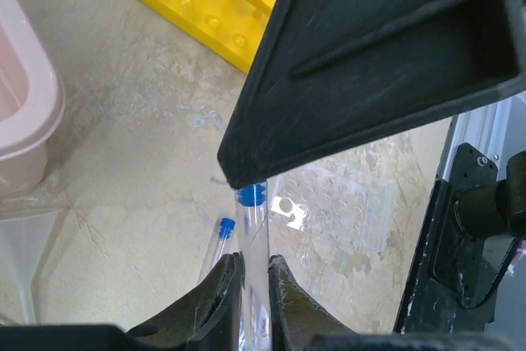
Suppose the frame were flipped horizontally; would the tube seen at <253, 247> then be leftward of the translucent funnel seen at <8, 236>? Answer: Yes.
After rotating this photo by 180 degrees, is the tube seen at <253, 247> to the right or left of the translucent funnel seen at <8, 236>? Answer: Left.
